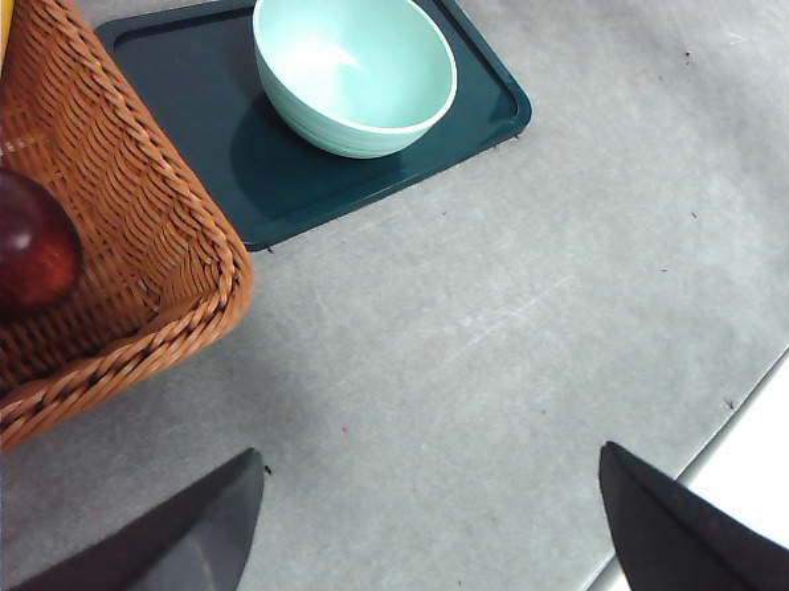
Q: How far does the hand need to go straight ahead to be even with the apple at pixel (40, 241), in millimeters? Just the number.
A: 127
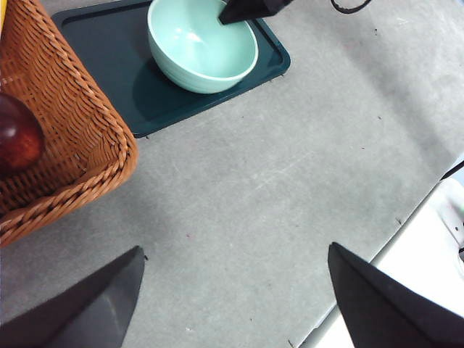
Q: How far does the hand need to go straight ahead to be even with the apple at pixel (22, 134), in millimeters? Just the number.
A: 127
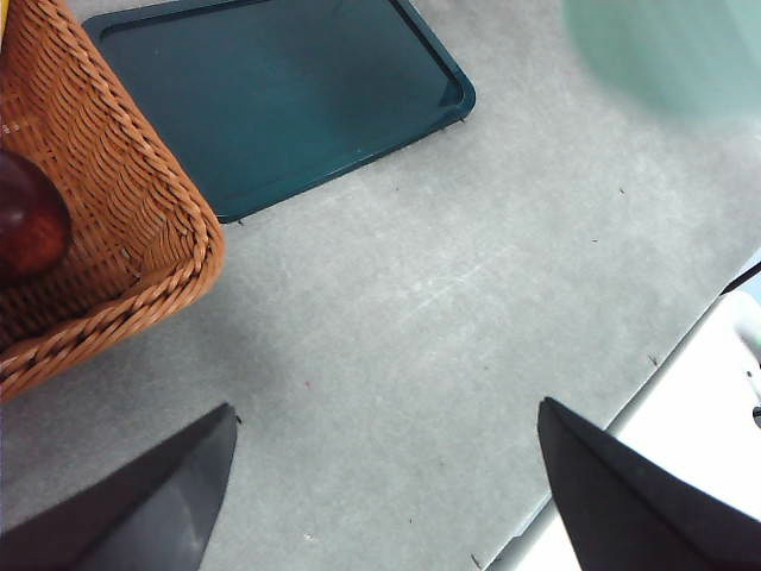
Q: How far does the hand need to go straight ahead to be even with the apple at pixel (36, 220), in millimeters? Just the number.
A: 128
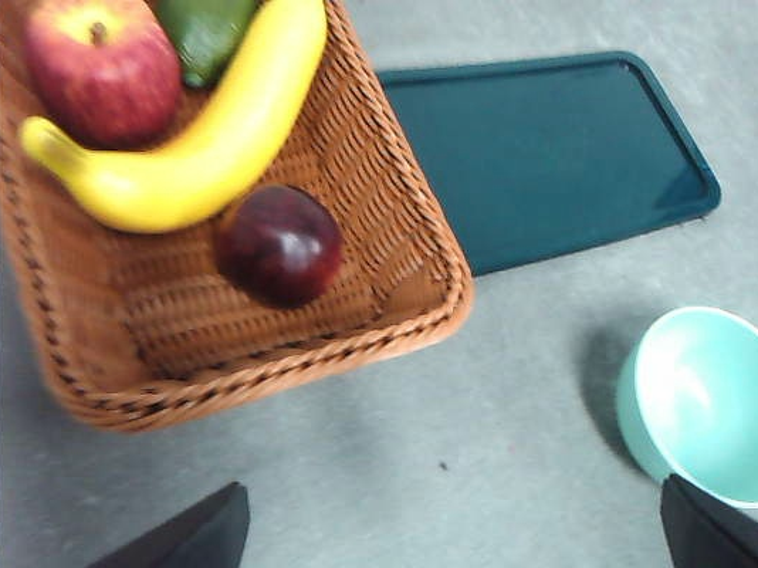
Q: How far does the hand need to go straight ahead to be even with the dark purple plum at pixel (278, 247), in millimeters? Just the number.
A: 194
